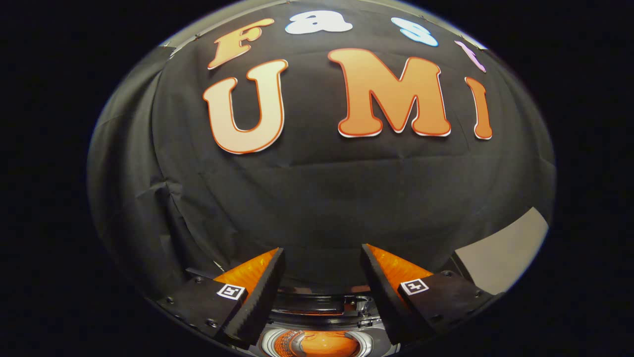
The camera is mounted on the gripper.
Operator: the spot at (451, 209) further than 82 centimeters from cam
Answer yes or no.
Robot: No
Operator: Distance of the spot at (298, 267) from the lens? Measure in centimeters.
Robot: In camera coordinates, the spot at (298, 267) has a depth of 71.8 centimeters.
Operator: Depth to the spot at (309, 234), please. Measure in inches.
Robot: From where the picture was taken, the spot at (309, 234) is about 24.0 inches away.
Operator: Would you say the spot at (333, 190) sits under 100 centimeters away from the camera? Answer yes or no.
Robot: Yes
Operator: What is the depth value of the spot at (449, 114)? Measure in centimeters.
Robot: The z-distance from the camera to the spot at (449, 114) is 35.9 centimeters.
